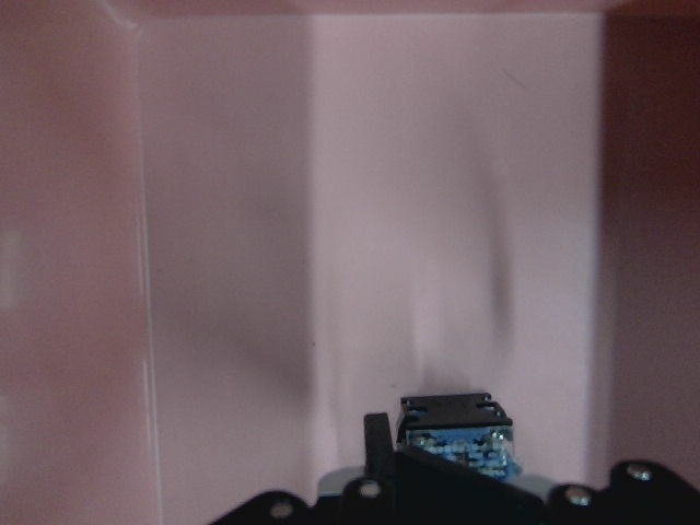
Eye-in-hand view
Input: So how far away from us is the point at column 196, row 375 in this picture?
1. 9.8 cm
2. 17.4 cm
Output: 2. 17.4 cm
Input: Please determine whether the point at column 352, row 410 is closer to the camera than the point at column 9, row 211.
1. No
2. Yes
Output: 1. No
Input: what is distance of the point at column 676, row 51 to the camera
1. 30.5 cm
2. 16.6 cm
Output: 2. 16.6 cm
Input: If you stretched a string from the point at column 196, row 375 straight to the point at column 305, row 216, how long would it be?
1. 6.6 cm
2. 2.1 cm
3. 3.1 cm
4. 4.6 cm
Output: 1. 6.6 cm
Input: Roughly how far is the point at column 352, row 410 from the point at column 9, row 211 in the actual scene?
1. 20.1 cm
2. 11.9 cm
Output: 2. 11.9 cm
